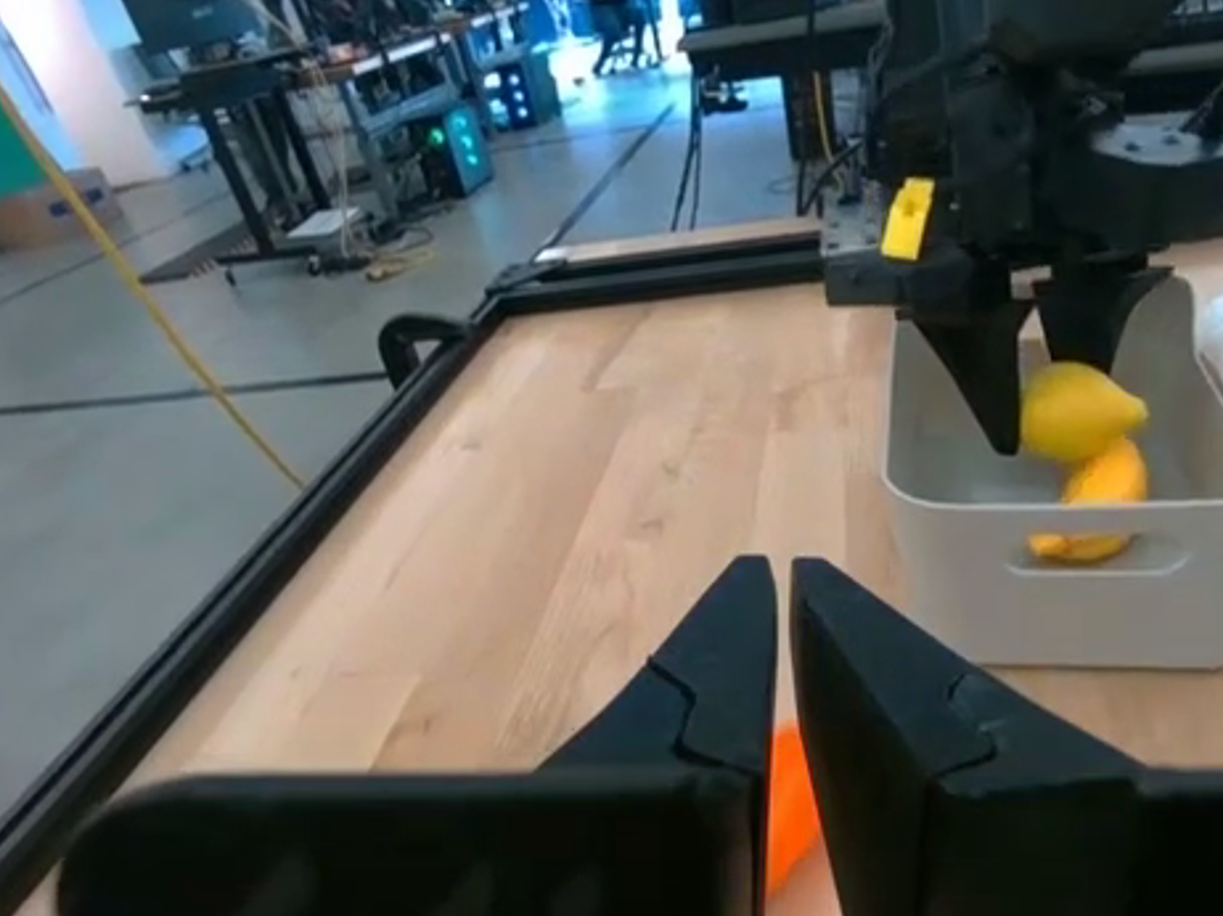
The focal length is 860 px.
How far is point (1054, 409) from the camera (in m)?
0.359
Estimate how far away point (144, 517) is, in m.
2.380
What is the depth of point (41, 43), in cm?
477.0
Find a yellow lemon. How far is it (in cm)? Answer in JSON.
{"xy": [1081, 414], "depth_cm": 35.4}
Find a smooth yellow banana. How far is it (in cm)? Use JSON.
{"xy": [1110, 480], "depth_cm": 35.4}
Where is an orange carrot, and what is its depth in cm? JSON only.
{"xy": [792, 811], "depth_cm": 28.2}
